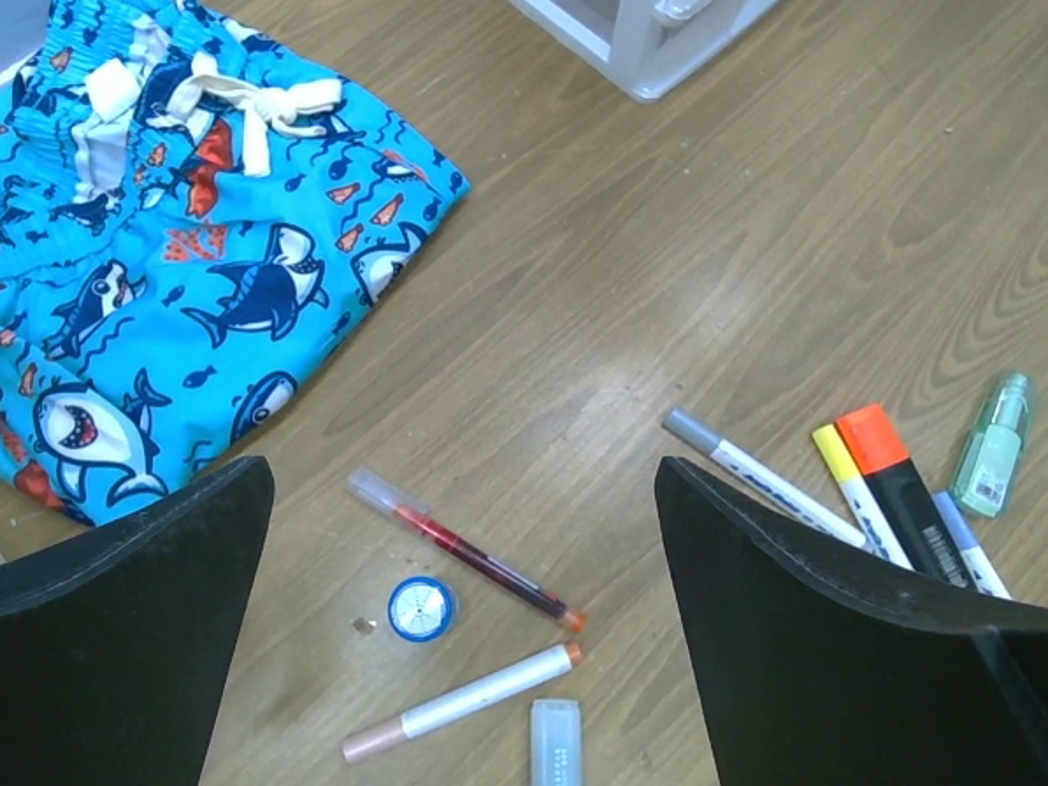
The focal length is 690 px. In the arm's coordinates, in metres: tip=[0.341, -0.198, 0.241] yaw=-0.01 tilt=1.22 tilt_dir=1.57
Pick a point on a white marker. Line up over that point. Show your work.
White marker: at (690, 430)
Where the gripper would land: (489, 568)
Gap right in the picture ≈ 0.108 m
Gap up in the picture ≈ 0.070 m
Picture right, in the arm's axes = (cos(yaw), sin(yaw)) = (cos(-0.01), sin(-0.01)) = (1.000, -0.010)
Picture up, in the arm's axes = (-sin(yaw), cos(yaw)) = (0.010, 1.000)
Move = gap right × picture right + gap up × picture up = 0.108 × (1.000, -0.010) + 0.070 × (0.010, 1.000) = (0.109, 0.069) m
New position = tip + move = (0.341, -0.198) + (0.109, 0.069) = (0.450, -0.129) m
Length of the move = √(0.109² + 0.069²) = 0.129 m
Lined up before the move (within 0.02 m)? 0.129 ≥ 0.02, so no
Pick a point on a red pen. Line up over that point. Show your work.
Red pen: at (371, 488)
Where the gripper would land: (489, 568)
Gap right in the picture ≈ -0.062 m
Gap up in the picture ≈ 0.040 m
Picture right, in the arm's axes = (cos(yaw), sin(yaw)) = (cos(-0.01), sin(-0.01)) = (1.000, -0.010)
Picture up, in the arm's axes = (-sin(yaw), cos(yaw)) = (0.010, 1.000)
Move = gap right × picture right + gap up × picture up = -0.062 × (1.000, -0.010) + 0.040 × (0.010, 1.000) = (-0.062, 0.041) m
New position = tip + move = (0.341, -0.198) + (-0.062, 0.041) = (0.279, -0.157) m
Length of the move = √((-0.062)² + 0.041²) = 0.074 m
Lined up before the move (within 0.02 m)? 0.074 ≥ 0.02, so no
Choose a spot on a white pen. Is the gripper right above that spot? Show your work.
White pen: at (975, 567)
Where the gripper would land: (489, 568)
Gap right in the picture ≈ 0.247 m
Gap up in the picture ≈ -0.003 m
Picture right, in the arm's axes = (cos(yaw), sin(yaw)) = (cos(-0.01), sin(-0.01)) = (1.000, -0.010)
Picture up, in the arm's axes = (-sin(yaw), cos(yaw)) = (0.010, 1.000)
Move = gap right × picture right + gap up × picture up = 0.247 × (1.000, -0.010) + (-0.003) × (0.010, 1.000) = (0.247, -0.005) m
New position = tip + move = (0.341, -0.198) + (0.247, -0.005) = (0.588, -0.203) m
Length of the move = √(0.247² + (-0.005)²) = 0.247 m
Lined up (within 0.02 m)? 0.247 ≥ 0.02, so no
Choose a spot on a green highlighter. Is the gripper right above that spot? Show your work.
Green highlighter: at (990, 457)
Where the gripper would land: (489, 568)
Gap right in the picture ≈ 0.263 m
Gap up in the picture ≈ 0.054 m
Picture right, in the arm's axes = (cos(yaw), sin(yaw)) = (cos(-0.01), sin(-0.01)) = (1.000, -0.010)
Picture up, in the arm's axes = (-sin(yaw), cos(yaw)) = (0.010, 1.000)
Move = gap right × picture right + gap up × picture up = 0.263 × (1.000, -0.010) + 0.054 × (0.010, 1.000) = (0.264, 0.051) m
New position = tip + move = (0.341, -0.198) + (0.264, 0.051) = (0.605, -0.147) m
Length of the move = √(0.264² + 0.051²) = 0.269 m
Lined up (within 0.02 m)? 0.269 ≥ 0.02, so no
